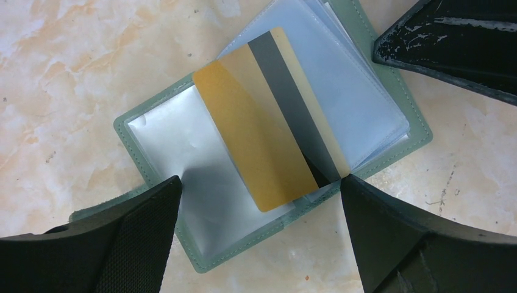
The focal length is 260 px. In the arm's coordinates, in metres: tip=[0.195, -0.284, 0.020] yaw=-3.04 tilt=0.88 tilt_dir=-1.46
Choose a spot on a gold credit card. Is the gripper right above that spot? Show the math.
Gold credit card: pixel (253, 88)
Going straight down, the gripper lands at: (262, 180)
Offset right in the image ≈ -0.005 m
Offset up in the image ≈ 0.050 m
Image right, in the arm's axes = (cos(yaw), sin(yaw)) = (cos(-3.04), sin(-3.04)) = (-0.995, -0.101)
Image up, in the arm's axes = (-sin(yaw), cos(yaw)) = (0.101, -0.995)
Move = offset right × image right + offset up × image up = -0.005 × (-0.995, -0.101) + 0.050 × (0.101, -0.995) = (0.010, -0.049) m
New position = tip + move = (0.195, -0.284) + (0.010, -0.049) = (0.205, -0.333) m
Distance to move = √(0.010² + (-0.049)²) = 0.050 m
Lined up (within 0.02 m)? 0.050 ≥ 0.02, so no
